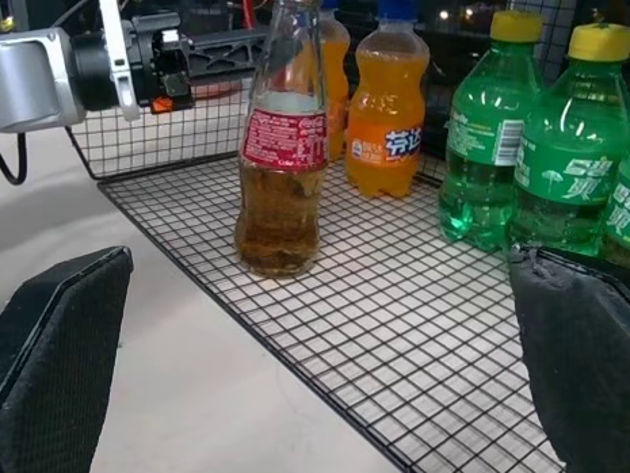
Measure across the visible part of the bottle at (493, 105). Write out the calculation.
Physical size ≈ 15.6 cm
Edge pixels: (461, 239), (517, 11)
Size in the image = √((517 − 461)² + (239 − 11)²) = 235 px
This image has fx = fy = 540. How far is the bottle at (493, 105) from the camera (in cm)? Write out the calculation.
Distance from the camera = focal length × physical size / size in the image = 540 × 15.6 / 235 = 35.8 cm
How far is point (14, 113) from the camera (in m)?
0.311
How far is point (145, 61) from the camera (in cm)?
32.5
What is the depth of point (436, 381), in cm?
26.4
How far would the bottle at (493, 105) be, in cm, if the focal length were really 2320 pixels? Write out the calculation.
Distance from the camera = focal length × physical size / size in the image = 2320 × 15.6 / 235 = 154.0 cm
